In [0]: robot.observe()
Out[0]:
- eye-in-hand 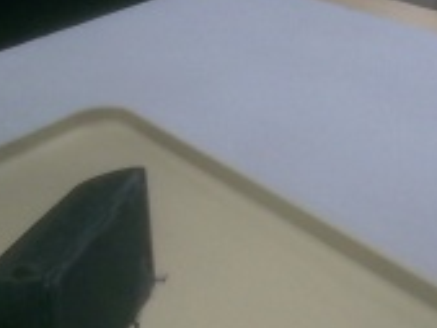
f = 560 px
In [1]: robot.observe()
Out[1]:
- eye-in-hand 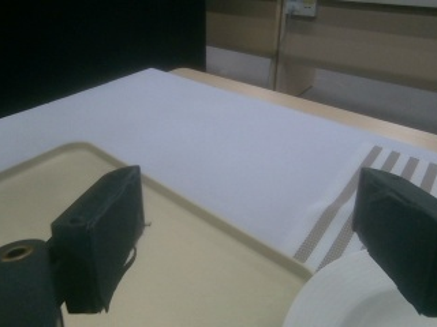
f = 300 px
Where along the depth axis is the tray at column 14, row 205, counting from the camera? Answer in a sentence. I'd say 32.2 cm.
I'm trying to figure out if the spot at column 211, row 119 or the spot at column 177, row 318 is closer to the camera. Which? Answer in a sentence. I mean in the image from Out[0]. The spot at column 177, row 318 is closer.
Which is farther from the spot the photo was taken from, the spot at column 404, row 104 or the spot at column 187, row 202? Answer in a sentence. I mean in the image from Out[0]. It's the spot at column 404, row 104.
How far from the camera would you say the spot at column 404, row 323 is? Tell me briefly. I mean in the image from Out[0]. Roughly 25.3 cm from the viewpoint.
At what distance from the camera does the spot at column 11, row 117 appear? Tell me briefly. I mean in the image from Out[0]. Estimated at 46.2 cm.
